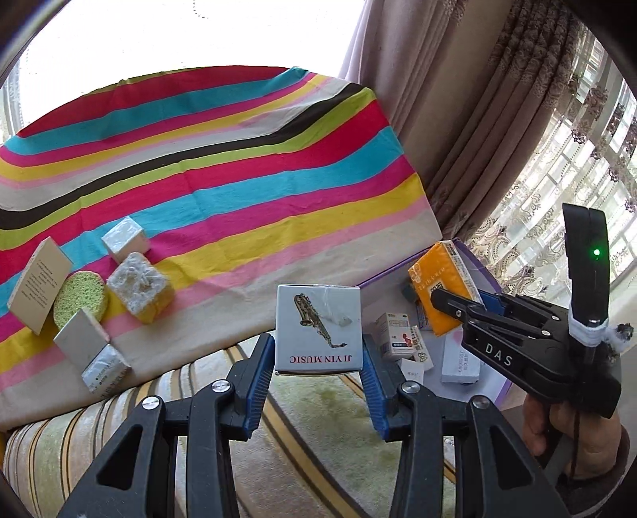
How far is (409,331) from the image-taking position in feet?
1.11

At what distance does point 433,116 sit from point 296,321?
89.5 centimetres

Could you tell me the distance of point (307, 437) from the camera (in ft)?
0.37

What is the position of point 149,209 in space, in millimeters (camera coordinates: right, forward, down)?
(-224, 271, -89)

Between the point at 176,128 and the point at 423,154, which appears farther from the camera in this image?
the point at 423,154

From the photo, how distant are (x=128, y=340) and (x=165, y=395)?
3.54 inches

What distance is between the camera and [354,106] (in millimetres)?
410

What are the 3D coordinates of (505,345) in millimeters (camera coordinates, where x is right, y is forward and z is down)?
(99, 95, 36)

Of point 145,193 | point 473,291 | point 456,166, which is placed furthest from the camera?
point 456,166

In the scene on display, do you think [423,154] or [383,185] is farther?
[423,154]

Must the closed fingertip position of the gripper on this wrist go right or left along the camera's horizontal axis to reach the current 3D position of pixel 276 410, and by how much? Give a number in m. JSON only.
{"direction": "left", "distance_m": 0.022}

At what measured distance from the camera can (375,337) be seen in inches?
13.89

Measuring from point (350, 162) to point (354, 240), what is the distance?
199mm

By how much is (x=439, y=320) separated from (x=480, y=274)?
0.893ft

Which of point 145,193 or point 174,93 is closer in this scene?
point 145,193

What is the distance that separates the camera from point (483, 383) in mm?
310

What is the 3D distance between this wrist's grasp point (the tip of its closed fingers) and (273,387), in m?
0.04

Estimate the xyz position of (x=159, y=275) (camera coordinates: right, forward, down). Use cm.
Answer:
(-14.3, 19.3, 0.0)

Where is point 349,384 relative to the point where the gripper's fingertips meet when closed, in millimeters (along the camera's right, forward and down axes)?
(25, 29, 42)

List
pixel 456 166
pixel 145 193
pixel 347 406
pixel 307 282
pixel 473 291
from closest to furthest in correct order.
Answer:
pixel 347 406 → pixel 473 291 → pixel 307 282 → pixel 145 193 → pixel 456 166

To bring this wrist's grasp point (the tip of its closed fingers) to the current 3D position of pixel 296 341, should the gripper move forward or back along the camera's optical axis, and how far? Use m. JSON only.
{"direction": "back", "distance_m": 0.030}

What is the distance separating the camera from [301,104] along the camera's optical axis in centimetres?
45.6

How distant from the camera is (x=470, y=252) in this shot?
0.38m

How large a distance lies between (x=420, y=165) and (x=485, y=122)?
0.35m

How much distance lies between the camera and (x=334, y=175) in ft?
1.36

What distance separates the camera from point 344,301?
0.356ft

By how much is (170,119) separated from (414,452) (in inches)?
25.87
